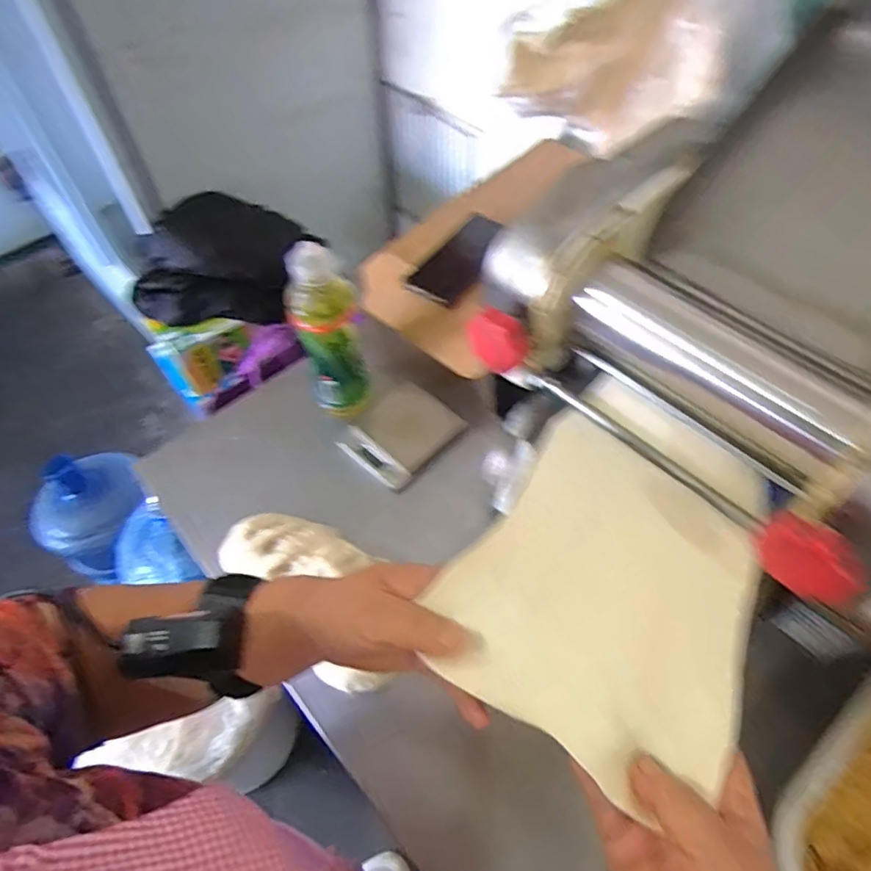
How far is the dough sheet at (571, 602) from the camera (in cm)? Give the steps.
Edge pixels: (436, 578), (721, 789)
Physical size ≈ 21.8 cm
Apparent size = √((721 − 436)² + (789 − 578)²) = 355 px
Focal length ≈ 570 px
Distance = focal length × physical size ÷ apparent size = 570 × 21.8 ÷ 355 = 35.0 cm
